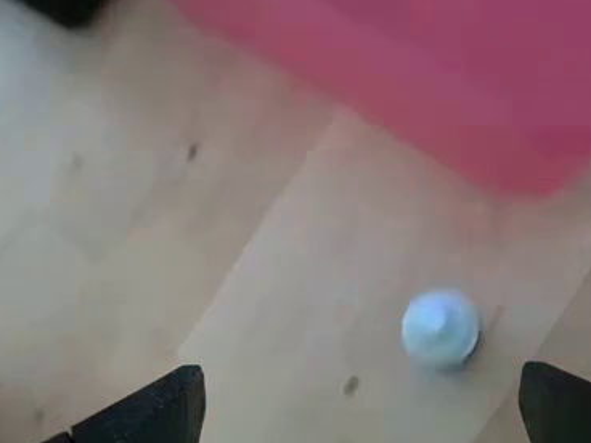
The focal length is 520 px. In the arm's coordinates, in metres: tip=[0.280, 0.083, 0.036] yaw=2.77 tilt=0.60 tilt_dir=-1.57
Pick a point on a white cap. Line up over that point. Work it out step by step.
White cap: at (439, 331)
Going straight down, the gripper lands at: (385, 387)
Offset right in the image ≈ 0.017 m
Offset up in the image ≈ 0.011 m
Image right, in the arm's axes = (cos(yaw), sin(yaw)) = (cos(2.77), sin(2.77)) = (-0.932, 0.363)
Image up, in the arm's axes = (-sin(yaw), cos(yaw)) = (-0.363, -0.932)
Move = offset right × image right + offset up × image up = 0.017 × (-0.932, 0.363) + 0.011 × (-0.363, -0.932) = (-0.020, -0.004) m
New position = tip + move = (0.280, 0.083) + (-0.020, -0.004) = (0.260, 0.079) m
Length of the move = √((-0.020)² + (-0.004)²) = 0.02040 m
Lined up to begin with (within 0.02 m)? 0.02040 ≥ 0.02, so no
